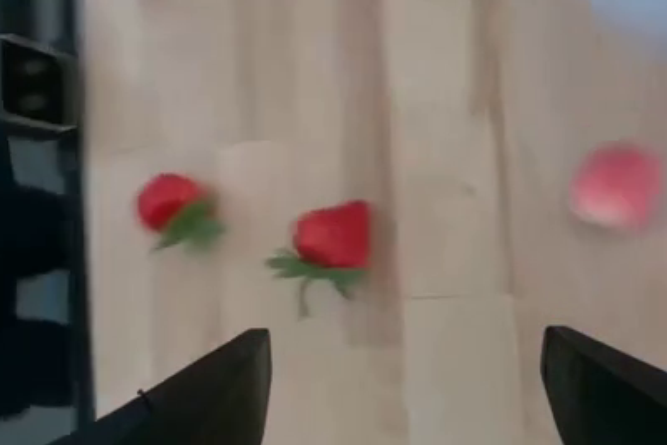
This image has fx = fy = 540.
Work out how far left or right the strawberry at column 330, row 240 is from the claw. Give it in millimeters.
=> Left by 20 millimeters
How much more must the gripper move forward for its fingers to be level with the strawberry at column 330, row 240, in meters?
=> 0.11 meters
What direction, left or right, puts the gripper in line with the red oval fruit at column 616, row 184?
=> Right
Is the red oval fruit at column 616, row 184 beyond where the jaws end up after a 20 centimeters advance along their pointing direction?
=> Nope
